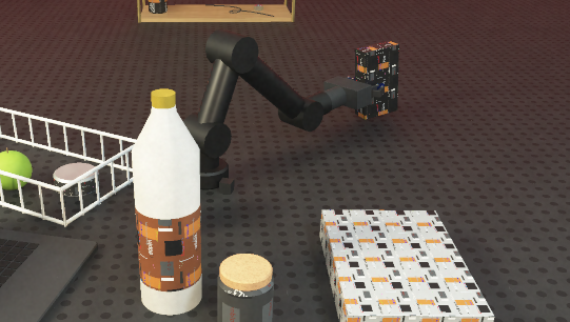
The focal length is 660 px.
Input: If I'm looking through this camera, how far away is the can at (73,173)?
A: 1.788 meters B: 2.640 meters C: 1.211 meters
Output: C
Input: Tell me the distance from the viewpoint to the box at (400,281).
A: 0.249 meters B: 0.478 meters C: 0.918 meters
Output: C
Input: What's the depth of the point at (42,256) in this frame?
A: 0.622 meters B: 1.592 meters C: 0.995 meters
Output: C
Input: Camera distance of the jar at (244,296)?
A: 0.828 meters B: 1.693 meters C: 3.461 meters D: 0.405 meters
Output: A
Input: Find the distance between the jar at (244,296) and the box at (400,281).
A: 0.825 meters B: 0.229 meters C: 0.434 meters D: 0.120 meters
Output: B
Input: Give me the range from the camera to the point at (21,217).
A: 1.122 meters B: 0.757 meters
Output: A
Input: The point at (86,244) is how far from the camera?
A: 2.416 meters B: 1.032 meters C: 0.674 meters D: 1.579 meters
Output: B
